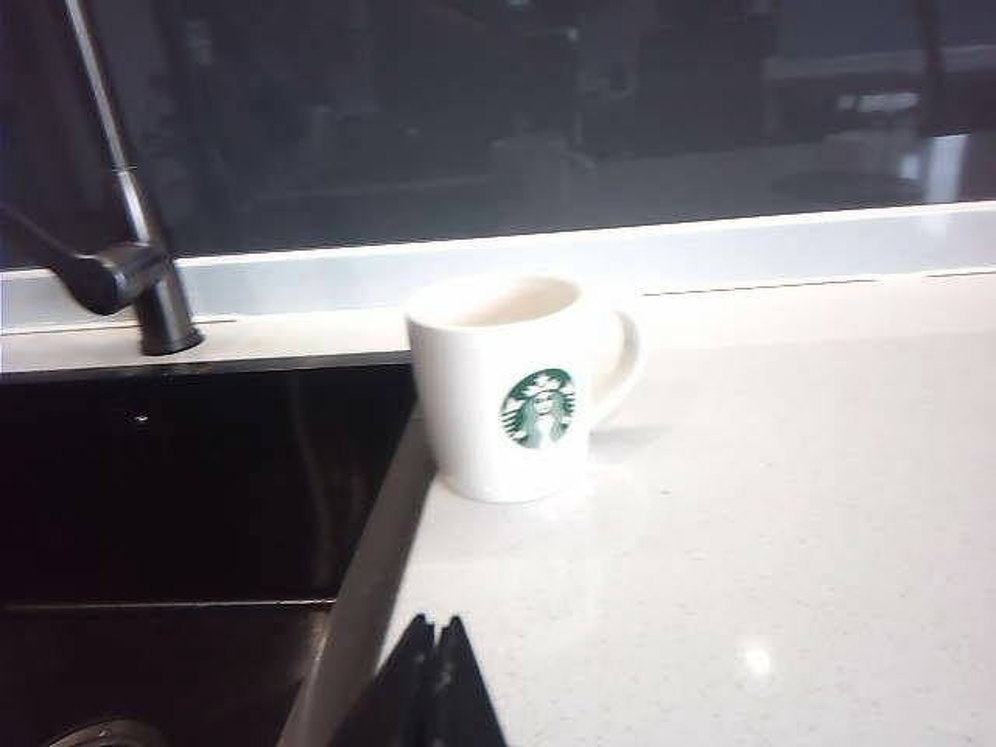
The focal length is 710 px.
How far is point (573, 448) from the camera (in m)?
0.33
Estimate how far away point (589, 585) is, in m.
0.27
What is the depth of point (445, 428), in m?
0.32
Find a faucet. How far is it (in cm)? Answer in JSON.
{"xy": [133, 273], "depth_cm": 51.2}
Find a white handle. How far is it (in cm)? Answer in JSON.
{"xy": [627, 369], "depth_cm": 36.5}
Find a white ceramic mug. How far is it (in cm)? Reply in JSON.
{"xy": [503, 349], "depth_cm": 29.5}
